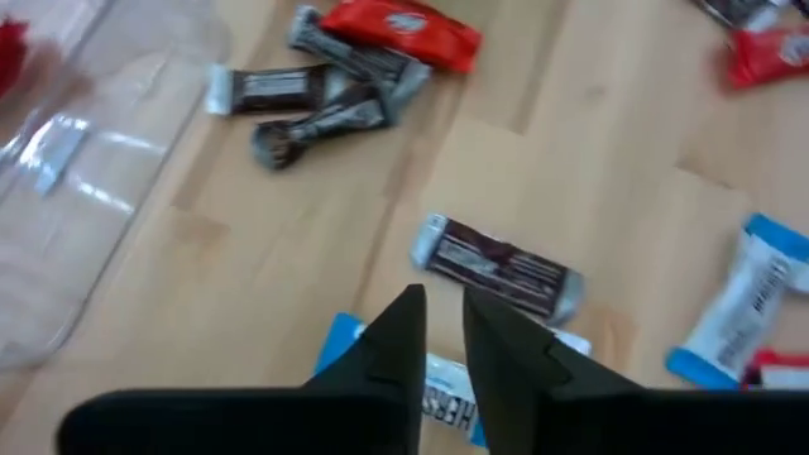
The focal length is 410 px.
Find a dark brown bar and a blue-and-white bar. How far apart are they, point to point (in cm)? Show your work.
Dark brown bar: pixel (498, 268), depth ≈ 21.1 cm
Blue-and-white bar: pixel (441, 394), depth ≈ 19.8 cm
Gap across the image ≈ 6.7 cm
Depth gap = 21.1 - 19.8 = 1.3 cm
Total distance = √(gap across the image² + depth gap²) = √(6.7² + 1.3²) = 6.8 cm
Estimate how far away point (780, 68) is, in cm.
24.0
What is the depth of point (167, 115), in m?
0.240
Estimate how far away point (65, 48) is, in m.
0.250
